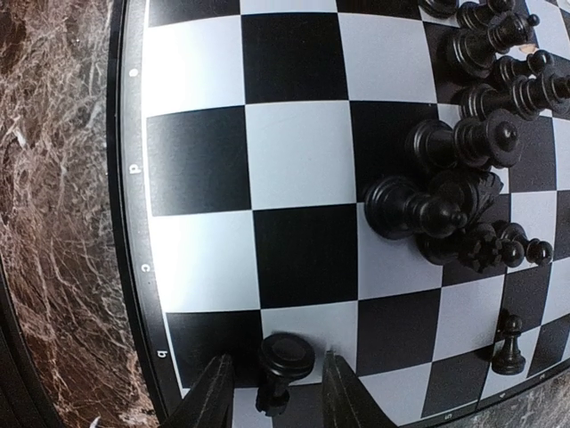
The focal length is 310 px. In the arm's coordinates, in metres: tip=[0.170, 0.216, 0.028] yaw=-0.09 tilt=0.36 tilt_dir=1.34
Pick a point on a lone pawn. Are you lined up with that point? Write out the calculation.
Lone pawn: pixel (508, 348)
Going straight down, the gripper lands at: (277, 369)
Error right in the image ≈ 0.095 m
Error up in the image ≈ -0.003 m
Image right, in the arm's axes = (cos(yaw), sin(yaw)) = (cos(-0.09), sin(-0.09)) = (0.996, -0.090)
Image up, in the arm's axes = (-sin(yaw), cos(yaw)) = (0.090, 0.996)
Move = error right × image right + error up × image up = 0.095 × (0.996, -0.090) + (-0.003) × (0.090, 0.996) = (0.094, -0.012) m
New position = tip + move = (0.170, 0.216) + (0.094, -0.012) = (0.264, 0.204) m
Distance to move = √(0.094² + (-0.012)²) = 0.095 m
Lined up (within 0.02 m)? 0.095 ≥ 0.02, so no
